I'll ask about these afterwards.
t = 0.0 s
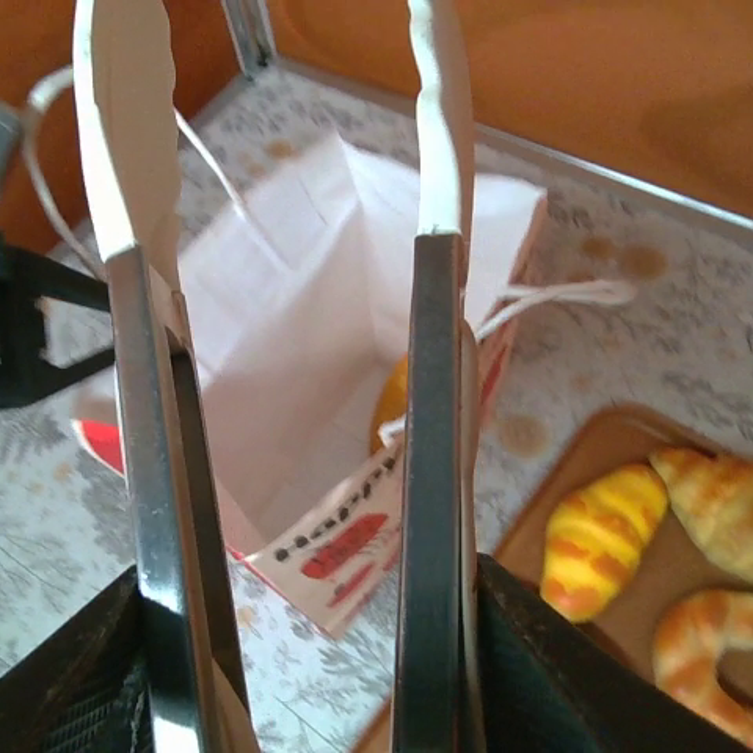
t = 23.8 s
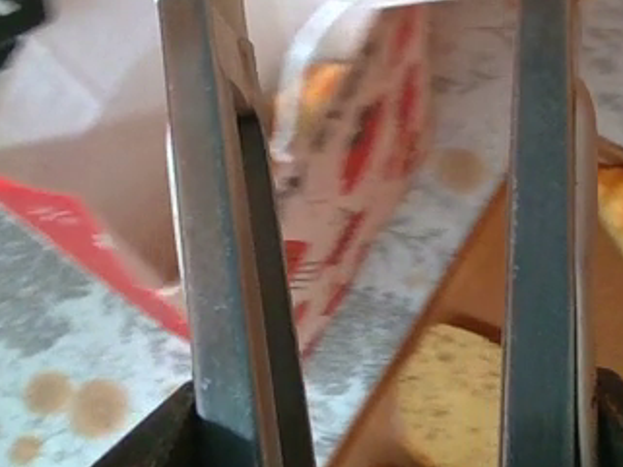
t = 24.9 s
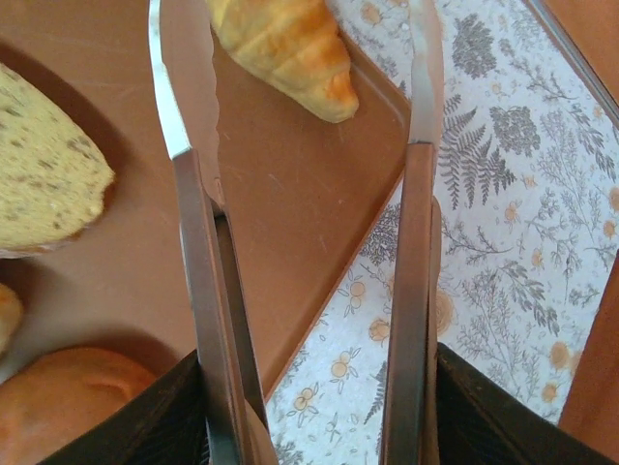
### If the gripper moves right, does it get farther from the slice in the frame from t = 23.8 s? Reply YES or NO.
NO

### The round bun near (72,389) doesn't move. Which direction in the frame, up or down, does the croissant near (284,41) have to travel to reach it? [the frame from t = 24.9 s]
down

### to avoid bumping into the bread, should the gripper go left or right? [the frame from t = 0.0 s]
left

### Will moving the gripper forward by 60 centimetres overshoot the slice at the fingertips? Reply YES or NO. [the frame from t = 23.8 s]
YES

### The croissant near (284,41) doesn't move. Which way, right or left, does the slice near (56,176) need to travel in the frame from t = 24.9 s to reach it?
right

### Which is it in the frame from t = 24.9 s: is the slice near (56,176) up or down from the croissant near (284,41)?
down

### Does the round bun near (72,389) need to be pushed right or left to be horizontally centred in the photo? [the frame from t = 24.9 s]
right

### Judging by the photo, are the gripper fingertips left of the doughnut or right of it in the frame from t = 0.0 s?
left

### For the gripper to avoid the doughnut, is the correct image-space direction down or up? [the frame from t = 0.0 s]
up

